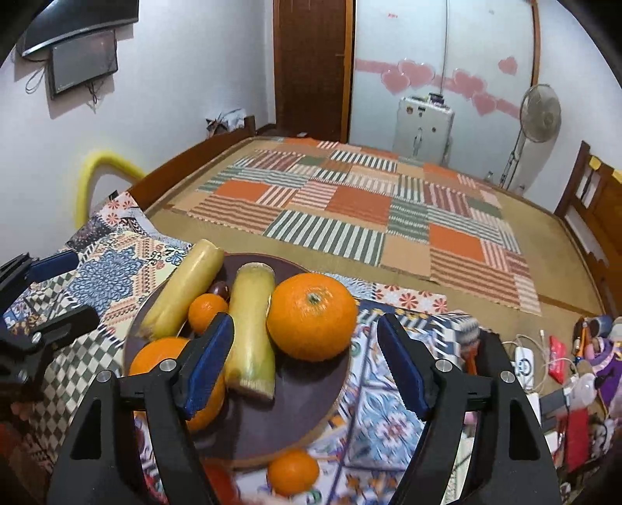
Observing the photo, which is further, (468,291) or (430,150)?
(430,150)

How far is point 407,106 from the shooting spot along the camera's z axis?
1.199 metres

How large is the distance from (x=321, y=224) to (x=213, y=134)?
149.8 centimetres

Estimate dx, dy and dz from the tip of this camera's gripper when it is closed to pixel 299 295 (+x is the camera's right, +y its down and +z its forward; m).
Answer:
(-0.004, -0.012, 0.024)

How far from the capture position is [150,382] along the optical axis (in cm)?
6.1

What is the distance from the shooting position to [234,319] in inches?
6.69

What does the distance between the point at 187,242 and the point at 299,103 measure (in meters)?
2.386

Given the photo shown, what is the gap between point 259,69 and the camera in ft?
6.358

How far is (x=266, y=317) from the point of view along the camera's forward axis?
16.6 cm

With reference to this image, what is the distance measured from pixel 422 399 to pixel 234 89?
7.909ft

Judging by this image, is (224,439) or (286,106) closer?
(224,439)

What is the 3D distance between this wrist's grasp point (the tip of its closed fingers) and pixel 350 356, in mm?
59

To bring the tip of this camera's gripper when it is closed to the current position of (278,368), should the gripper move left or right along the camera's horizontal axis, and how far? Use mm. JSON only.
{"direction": "left", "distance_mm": 21}

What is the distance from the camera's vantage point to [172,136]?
132.0 centimetres

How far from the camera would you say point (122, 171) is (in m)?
1.027

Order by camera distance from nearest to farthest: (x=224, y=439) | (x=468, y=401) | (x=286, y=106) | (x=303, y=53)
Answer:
(x=468, y=401) < (x=224, y=439) < (x=303, y=53) < (x=286, y=106)

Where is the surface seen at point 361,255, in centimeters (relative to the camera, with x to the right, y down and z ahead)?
(13.3, -0.6, 54.4)

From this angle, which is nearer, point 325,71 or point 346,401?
point 346,401

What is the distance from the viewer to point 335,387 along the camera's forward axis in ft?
0.485

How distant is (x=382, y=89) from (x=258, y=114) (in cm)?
140.7

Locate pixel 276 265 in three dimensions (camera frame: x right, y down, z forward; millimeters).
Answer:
(-27, 7, 235)

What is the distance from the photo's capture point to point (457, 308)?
0.431 metres

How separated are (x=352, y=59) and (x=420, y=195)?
1410 millimetres

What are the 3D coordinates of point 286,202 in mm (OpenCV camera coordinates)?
(-52, -163, 703)

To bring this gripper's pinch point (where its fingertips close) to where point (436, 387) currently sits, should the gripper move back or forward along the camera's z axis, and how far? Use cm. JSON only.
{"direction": "back", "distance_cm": 6.6}

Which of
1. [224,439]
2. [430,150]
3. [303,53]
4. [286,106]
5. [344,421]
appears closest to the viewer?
[224,439]

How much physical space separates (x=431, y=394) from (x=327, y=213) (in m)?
0.629
